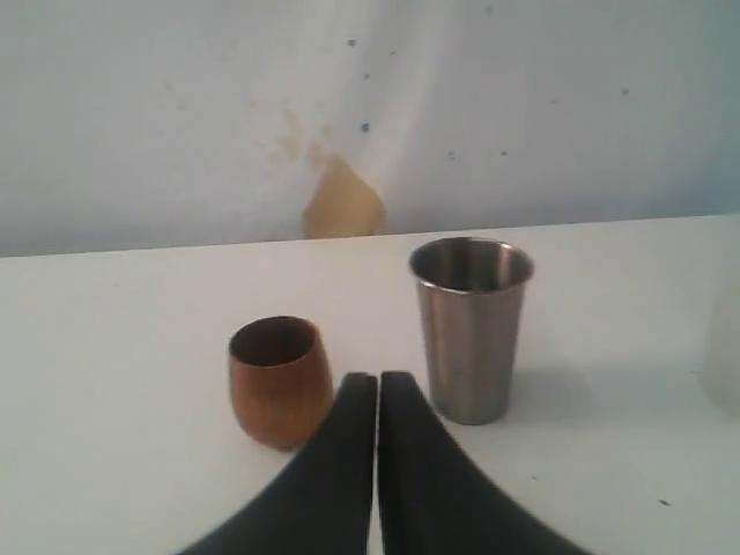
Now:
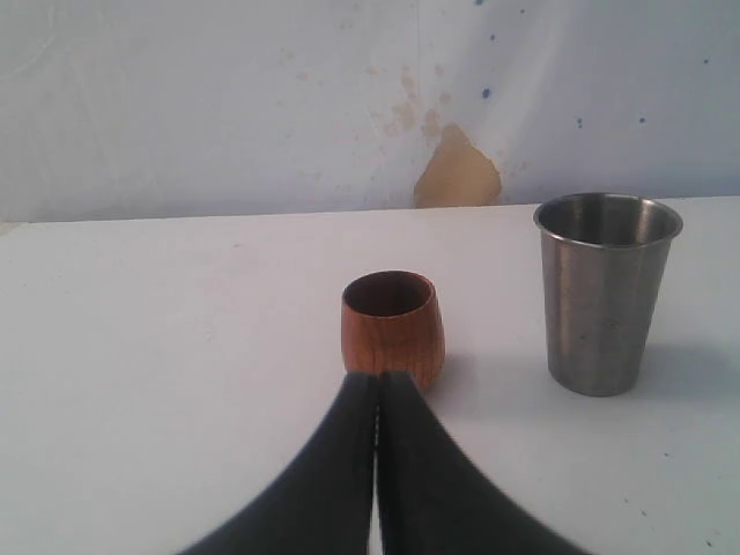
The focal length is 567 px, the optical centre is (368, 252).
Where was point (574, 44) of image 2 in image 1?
[443, 83]
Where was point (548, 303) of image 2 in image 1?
[426, 342]
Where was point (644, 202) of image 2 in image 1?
[503, 247]
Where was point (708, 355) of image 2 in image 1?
[564, 376]
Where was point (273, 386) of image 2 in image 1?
[158, 442]
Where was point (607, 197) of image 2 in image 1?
[473, 241]
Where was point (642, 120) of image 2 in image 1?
[503, 153]
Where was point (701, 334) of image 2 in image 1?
[558, 356]
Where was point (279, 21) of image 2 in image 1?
[153, 51]
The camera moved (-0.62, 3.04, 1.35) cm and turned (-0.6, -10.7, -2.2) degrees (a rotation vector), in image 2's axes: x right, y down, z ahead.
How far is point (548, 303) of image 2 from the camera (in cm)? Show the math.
Same point in image 1: (426, 342)
Lens distortion: small
Corrected for the turn = (426, 342) rotated by (0.6, 10.7, 2.2) degrees = (533, 343)
Disparity in y = 343 - 303 = 40 px
Pixels from centre = 343 - 252 = 91 px
Depth = (focal length × move down - pixels from centre × move ahead) / disparity = (567 × 3.04 - 91 × 1.35) / 40 = (1723.68 - 122.85) / 40 = 1600.83 / 40 = 40.0 cm
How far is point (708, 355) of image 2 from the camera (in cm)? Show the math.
Same point in image 1: (564, 376)
Lens distortion: small
Corrected for the turn = (564, 376) rotated by (0.6, 10.7, 2.2) degrees = (686, 391)
Disparity in y = 391 - 355 = 36 px
Pixels from centre = 391 - 252 = 139 px
Depth = (focal length × move down - pixels from centre × move ahead) / disparity = (567 × 3.04 - 139 × 1.35) / 36 = (1723.68 - 187.65) / 36 = 1536.03 / 36 = 42.7 cm
